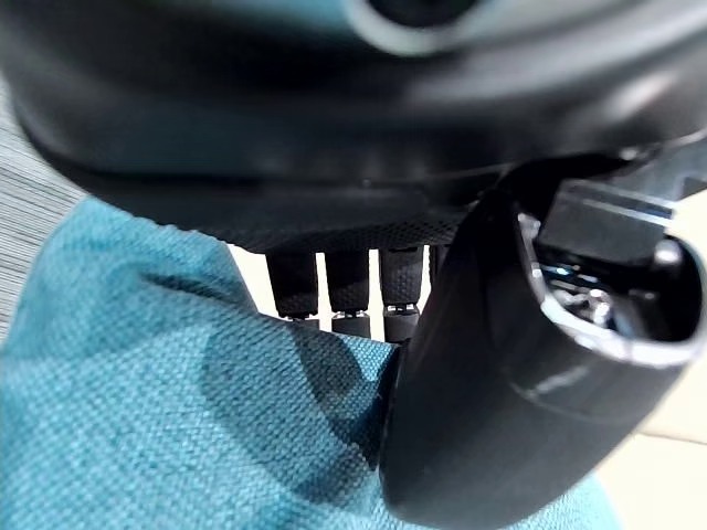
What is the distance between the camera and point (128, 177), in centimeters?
6.0 cm
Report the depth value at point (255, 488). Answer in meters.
0.072 m
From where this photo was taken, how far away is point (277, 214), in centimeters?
6.9 cm
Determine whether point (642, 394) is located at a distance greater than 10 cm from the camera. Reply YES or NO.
NO
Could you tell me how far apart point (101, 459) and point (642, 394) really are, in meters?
0.096 m
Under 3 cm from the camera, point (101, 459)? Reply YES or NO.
NO
